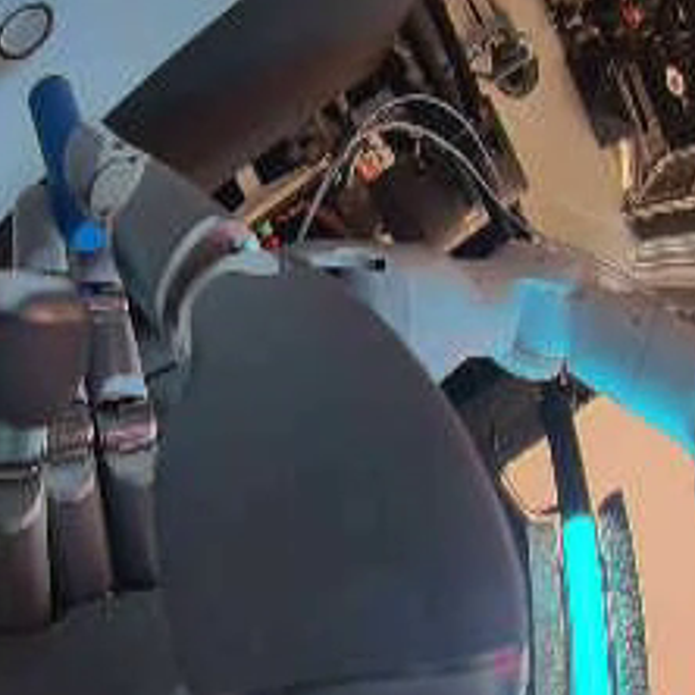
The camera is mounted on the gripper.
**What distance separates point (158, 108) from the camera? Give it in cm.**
22.6

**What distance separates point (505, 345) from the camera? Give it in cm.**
47.1

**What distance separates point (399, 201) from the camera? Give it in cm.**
129.7

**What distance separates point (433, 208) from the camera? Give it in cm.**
129.6

